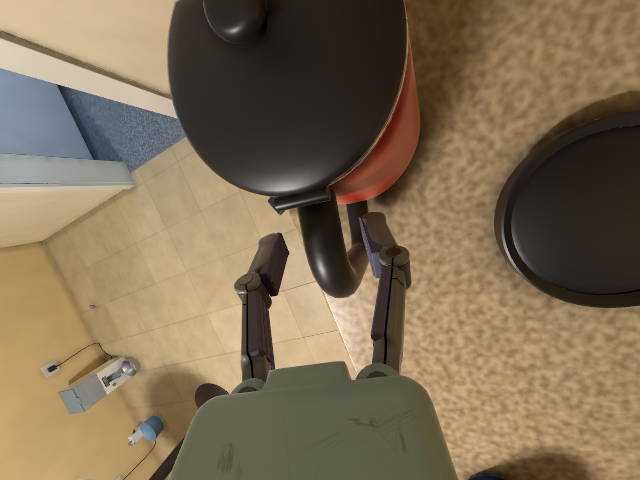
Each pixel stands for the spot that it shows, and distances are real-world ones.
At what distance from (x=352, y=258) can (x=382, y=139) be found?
0.306 ft

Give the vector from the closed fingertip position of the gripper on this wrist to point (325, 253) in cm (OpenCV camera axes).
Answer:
(0.2, 0.3, 0.7)

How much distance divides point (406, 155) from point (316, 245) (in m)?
0.130

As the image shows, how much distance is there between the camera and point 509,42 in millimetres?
240

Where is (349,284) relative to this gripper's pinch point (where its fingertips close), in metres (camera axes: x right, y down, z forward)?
(0.017, 0.022, 0.021)

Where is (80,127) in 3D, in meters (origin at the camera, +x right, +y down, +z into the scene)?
(-1.540, -0.724, 1.604)

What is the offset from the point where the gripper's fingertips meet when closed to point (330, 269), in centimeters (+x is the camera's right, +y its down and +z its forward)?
(0.5, 1.2, 0.9)

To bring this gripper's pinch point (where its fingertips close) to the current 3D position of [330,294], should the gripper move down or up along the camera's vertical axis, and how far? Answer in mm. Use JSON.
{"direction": "down", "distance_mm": 29}

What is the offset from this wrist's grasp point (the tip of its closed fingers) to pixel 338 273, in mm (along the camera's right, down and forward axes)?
(9, 14, 12)

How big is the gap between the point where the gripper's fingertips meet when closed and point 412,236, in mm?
209

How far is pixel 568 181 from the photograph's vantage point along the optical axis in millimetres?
238

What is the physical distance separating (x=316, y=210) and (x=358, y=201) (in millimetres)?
137

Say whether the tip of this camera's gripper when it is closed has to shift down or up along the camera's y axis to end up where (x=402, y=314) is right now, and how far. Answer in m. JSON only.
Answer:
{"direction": "down", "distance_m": 0.019}

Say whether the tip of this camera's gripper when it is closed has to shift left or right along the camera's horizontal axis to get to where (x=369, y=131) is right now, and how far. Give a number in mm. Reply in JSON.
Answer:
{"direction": "right", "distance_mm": 20}

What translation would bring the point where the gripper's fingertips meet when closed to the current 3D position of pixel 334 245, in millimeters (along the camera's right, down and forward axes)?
(7, -2, 7)

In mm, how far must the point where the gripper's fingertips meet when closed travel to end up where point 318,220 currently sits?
16

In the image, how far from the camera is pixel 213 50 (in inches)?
4.44

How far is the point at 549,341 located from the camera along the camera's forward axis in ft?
0.944

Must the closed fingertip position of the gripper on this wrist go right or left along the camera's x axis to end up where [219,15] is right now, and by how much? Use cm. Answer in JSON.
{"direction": "left", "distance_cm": 3.7}

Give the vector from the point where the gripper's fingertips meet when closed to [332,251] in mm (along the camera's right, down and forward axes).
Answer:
(6, 1, 7)
